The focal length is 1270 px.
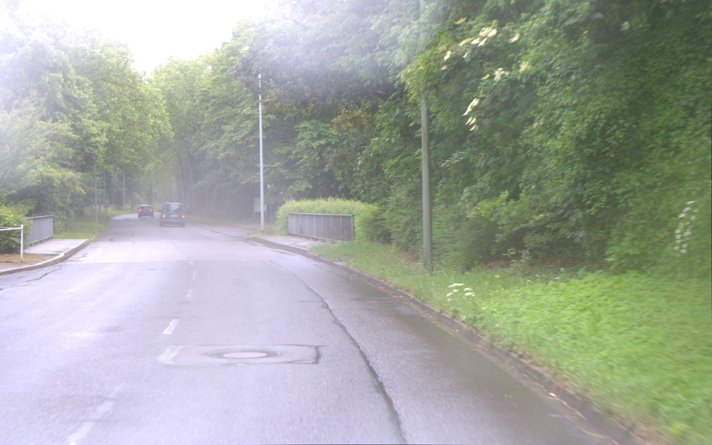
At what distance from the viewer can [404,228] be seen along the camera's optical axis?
31.3 metres

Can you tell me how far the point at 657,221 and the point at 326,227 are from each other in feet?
103

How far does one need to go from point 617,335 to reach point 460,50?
26.5ft

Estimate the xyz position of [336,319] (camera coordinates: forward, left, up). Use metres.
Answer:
(17.05, 0.23, -1.36)

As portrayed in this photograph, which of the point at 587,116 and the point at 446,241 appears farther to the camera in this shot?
the point at 446,241

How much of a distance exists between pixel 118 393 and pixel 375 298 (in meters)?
10.9

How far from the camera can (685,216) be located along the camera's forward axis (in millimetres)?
15929

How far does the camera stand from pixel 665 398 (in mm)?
8285

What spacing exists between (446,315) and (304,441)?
30.3ft

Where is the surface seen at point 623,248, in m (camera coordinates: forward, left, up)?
(17.02, -3.62, -0.40)

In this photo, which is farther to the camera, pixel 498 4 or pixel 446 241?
pixel 446 241

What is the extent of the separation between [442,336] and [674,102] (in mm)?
4471

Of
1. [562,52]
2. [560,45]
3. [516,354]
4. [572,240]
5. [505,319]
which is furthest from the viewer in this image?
[572,240]

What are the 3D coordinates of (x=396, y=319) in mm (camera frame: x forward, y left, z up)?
(17291, -577, -1373)

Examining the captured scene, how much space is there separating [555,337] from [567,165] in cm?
552

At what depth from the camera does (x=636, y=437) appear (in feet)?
26.4

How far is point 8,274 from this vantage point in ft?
95.6

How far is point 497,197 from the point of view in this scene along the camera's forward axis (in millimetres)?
21572

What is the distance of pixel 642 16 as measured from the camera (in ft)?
56.4

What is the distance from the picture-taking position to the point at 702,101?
629 inches

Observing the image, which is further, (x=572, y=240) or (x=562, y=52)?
(x=572, y=240)

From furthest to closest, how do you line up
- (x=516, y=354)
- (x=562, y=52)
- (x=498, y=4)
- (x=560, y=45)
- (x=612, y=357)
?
(x=498, y=4) > (x=562, y=52) > (x=560, y=45) > (x=516, y=354) > (x=612, y=357)

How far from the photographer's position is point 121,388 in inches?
419
